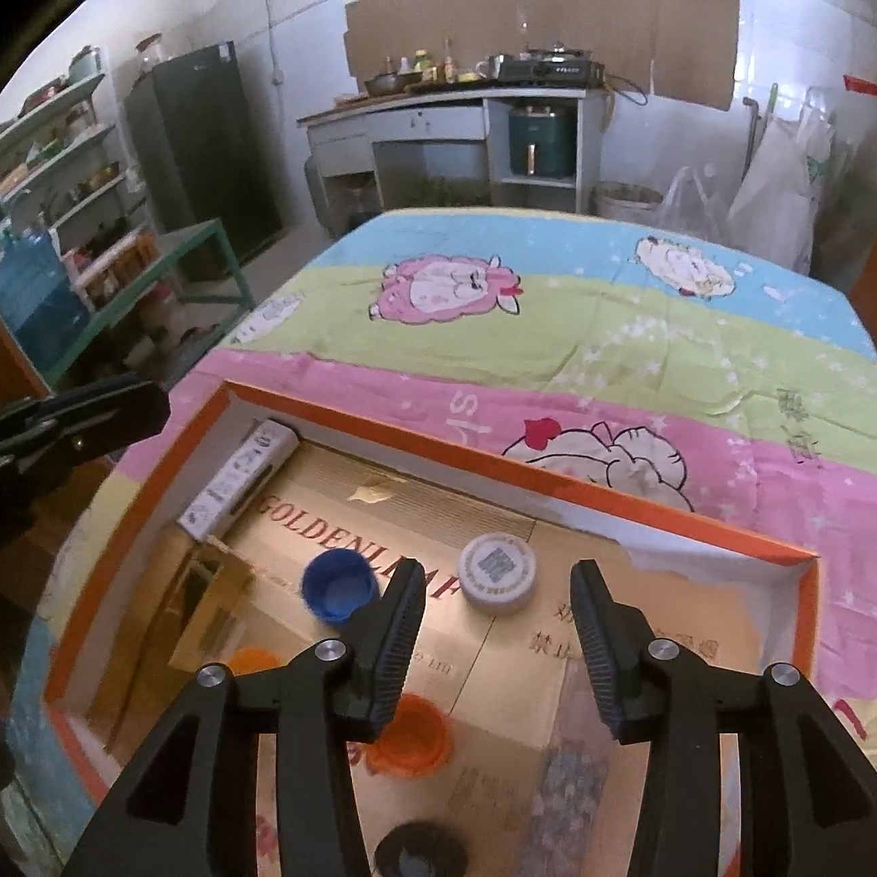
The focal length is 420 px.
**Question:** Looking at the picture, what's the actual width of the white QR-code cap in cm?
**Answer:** Roughly 2.9cm.

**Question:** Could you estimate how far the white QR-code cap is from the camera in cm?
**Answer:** Roughly 14.6cm.

